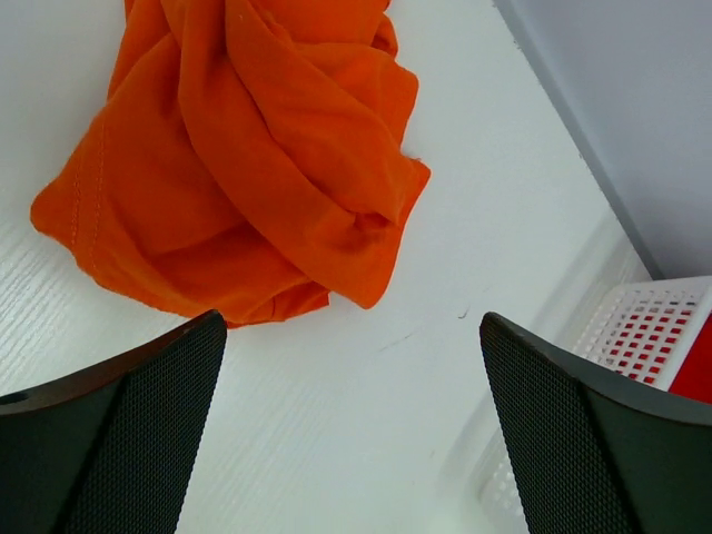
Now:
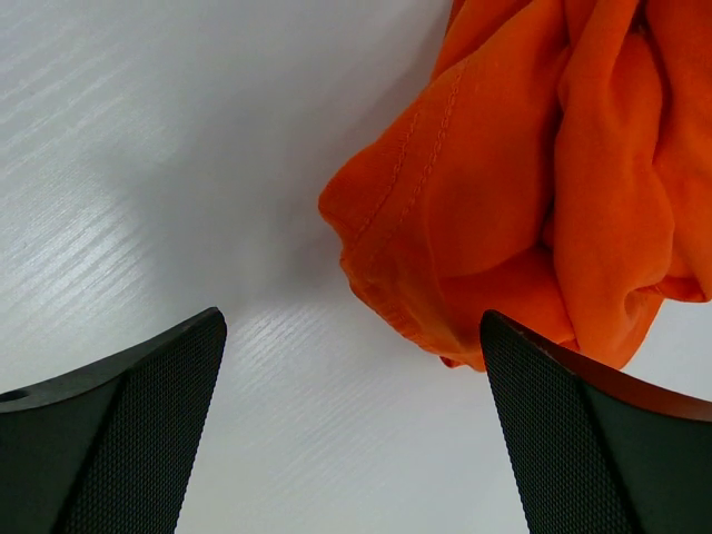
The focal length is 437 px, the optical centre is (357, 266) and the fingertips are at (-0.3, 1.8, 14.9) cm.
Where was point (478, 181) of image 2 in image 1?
[148, 180]
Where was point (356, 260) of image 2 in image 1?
[81, 258]
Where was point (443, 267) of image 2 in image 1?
[152, 246]
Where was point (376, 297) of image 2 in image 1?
[116, 284]
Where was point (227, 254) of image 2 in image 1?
out of view
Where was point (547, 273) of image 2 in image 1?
[253, 234]
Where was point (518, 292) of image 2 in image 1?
[236, 253]
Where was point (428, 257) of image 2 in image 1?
[128, 242]
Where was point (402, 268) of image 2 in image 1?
[116, 256]
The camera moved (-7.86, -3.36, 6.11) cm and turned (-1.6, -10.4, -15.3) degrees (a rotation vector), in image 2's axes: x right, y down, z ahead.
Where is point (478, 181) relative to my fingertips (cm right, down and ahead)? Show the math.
Match in image 1: (148, 180)
Lens distortion: small
Corrected for the turn = (148, 180) rotated by (1.6, 10.4, 15.3) degrees = (266, 134)
Disparity in x = 266 − 478 = -212 px
Pixels from centre = 266 − 357 = -91 px
Depth = (focal length × move right − pixels from centre × move ahead) ÷ disparity = (437 × (-7.86) − (-91) × 6.11) ÷ (-212) = (-3434.82 − (-556.01)) ÷ (-212) = -2878.81 ÷ (-212) = 13.6 cm
Right of the camera = (x − centre x) × depth ÷ focal length = (478 − 357) × 13.6 ÷ 437 = 3.8 cm
Down from the camera = (y − centre y) × depth ÷ focal length = (181 − 266) × 13.6 ÷ 437 = -2.6 cm
Offset = (right, down, depth) − fingertips = (3.8, -2.6, 13.6) − (-0.3, 1.8, 14.9) = (4.1, -4.4, -1.3) cm
If I closed now, would that point be between the fingertips? no
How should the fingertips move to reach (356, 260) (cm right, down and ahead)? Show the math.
Match in image 1: (81, 258)
Lens distortion: small
Corrected for the turn = (81, 258) rotated by (1.6, 10.4, 15.3) degrees = (192, 191)
Disparity in x = 192 − 356 = -164 px
Pixels from centre = 192 − 357 = -165 px
Depth = (focal length × move right − pixels from centre × move ahead) ÷ disparity = (437 × (-7.86) − (-165) × 6.11) ÷ (-164) = (-3434.82 − (-1008.15)) ÷ (-164) = -2426.67 ÷ (-164) = 14.8 cm
Right of the camera = (x − centre x) × depth ÷ focal length = (356 − 357) × 14.8 ÷ 437 = 0.0 cm
Down from the camera = (y − centre y) × depth ÷ focal length = (260 − 266) × 14.8 ÷ 437 = -0.2 cm
Offset = (right, down, depth) − fingertips = (0.0, -0.2, 14.8) − (-0.3, 1.8, 14.9) = (0.3, -2.0, -0.1) cm
If I closed now, would that point be between the fingertips? maybe
